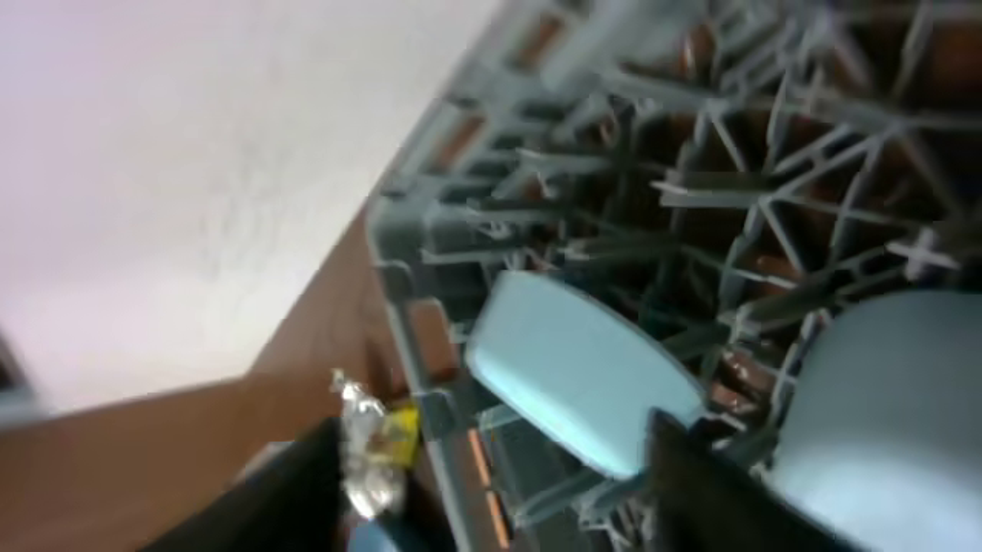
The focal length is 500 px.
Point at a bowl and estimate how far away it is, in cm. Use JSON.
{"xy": [576, 390], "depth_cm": 20.6}
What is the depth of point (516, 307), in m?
0.228
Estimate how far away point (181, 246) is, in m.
0.537
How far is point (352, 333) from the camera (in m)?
0.639
